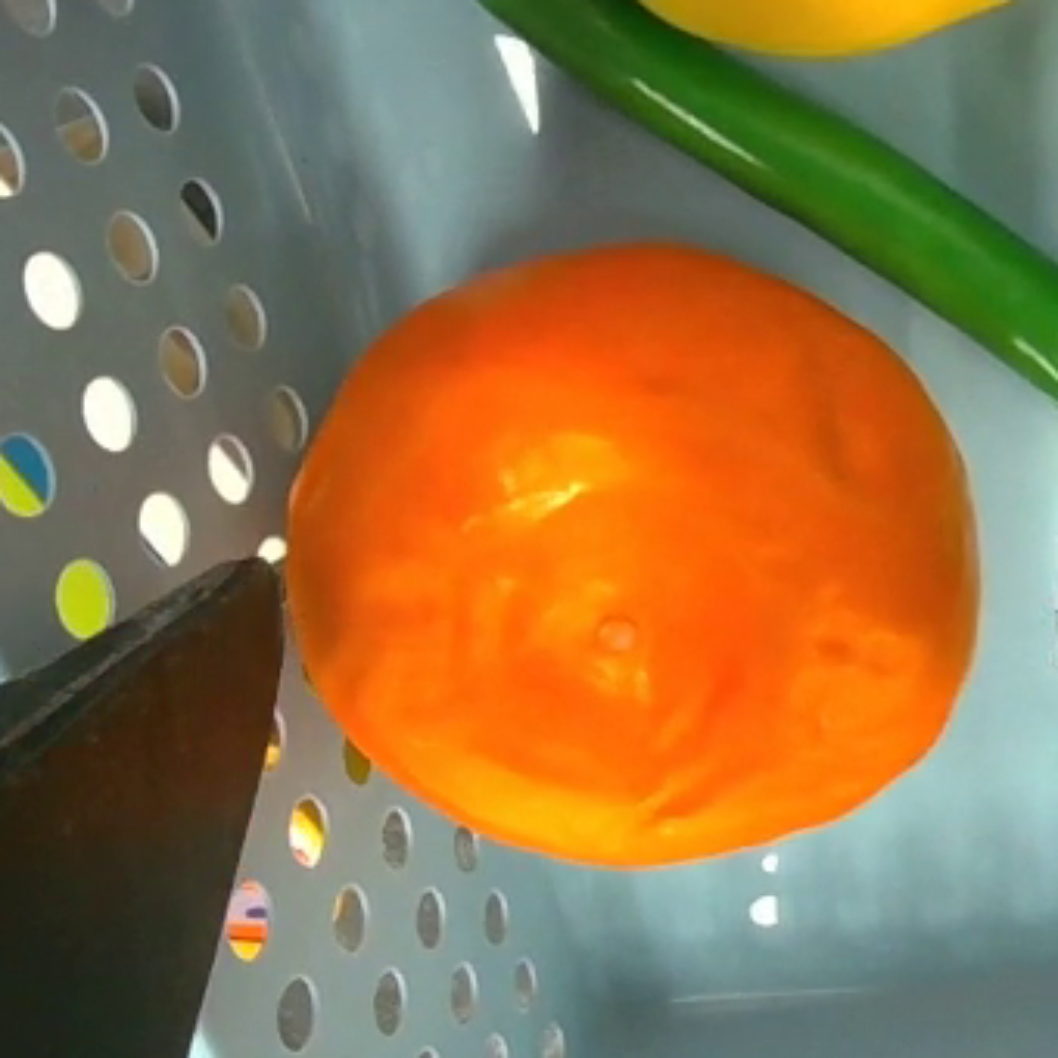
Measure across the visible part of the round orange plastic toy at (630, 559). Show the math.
Actual size ≈ 7.4 cm
Opposite edges: (575, 253), (685, 859)
Size in the image = √((685 - 575)² + (859 - 253)²) = 616 px
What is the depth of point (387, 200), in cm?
19.0
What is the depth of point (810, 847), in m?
0.224
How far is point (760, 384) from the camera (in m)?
0.146
